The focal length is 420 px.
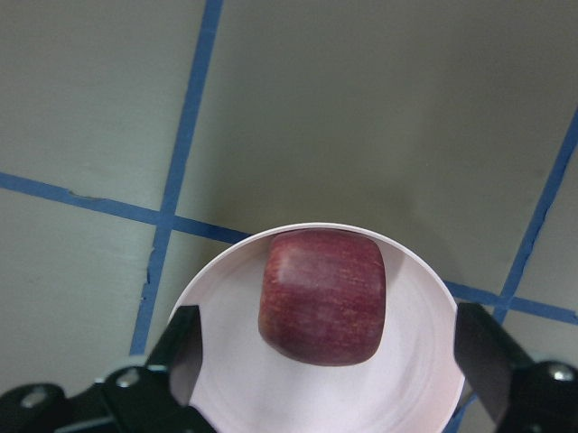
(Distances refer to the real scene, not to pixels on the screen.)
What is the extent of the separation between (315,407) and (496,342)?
8.83 inches

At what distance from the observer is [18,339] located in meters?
0.296

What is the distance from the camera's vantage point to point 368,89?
263 mm

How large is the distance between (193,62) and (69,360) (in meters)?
0.225

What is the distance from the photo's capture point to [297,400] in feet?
1.009

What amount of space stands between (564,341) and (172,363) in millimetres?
310

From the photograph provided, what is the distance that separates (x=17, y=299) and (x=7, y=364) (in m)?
0.052

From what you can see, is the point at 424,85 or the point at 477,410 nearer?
the point at 424,85

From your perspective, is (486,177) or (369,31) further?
(486,177)

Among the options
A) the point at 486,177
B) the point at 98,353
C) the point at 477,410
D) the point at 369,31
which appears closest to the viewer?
the point at 369,31

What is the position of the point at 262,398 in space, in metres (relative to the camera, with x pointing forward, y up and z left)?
(0.305, -0.133, 0.025)

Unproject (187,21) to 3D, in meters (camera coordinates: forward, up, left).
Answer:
(0.251, 0.116, 0.065)

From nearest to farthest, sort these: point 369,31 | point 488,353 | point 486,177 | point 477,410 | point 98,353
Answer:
1. point 488,353
2. point 369,31
3. point 486,177
4. point 98,353
5. point 477,410

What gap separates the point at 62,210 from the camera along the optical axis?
275 mm

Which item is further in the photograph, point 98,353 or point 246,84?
point 98,353

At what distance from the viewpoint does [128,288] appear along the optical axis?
0.289 metres

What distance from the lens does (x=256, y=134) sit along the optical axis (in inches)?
10.54

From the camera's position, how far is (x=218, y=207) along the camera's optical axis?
0.278 metres

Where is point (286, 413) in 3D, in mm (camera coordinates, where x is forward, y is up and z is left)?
(309, -146, 7)

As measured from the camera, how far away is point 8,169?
0.881 ft

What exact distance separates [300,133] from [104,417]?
0.205m

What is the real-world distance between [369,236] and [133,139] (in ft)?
0.526

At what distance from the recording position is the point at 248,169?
0.894 feet
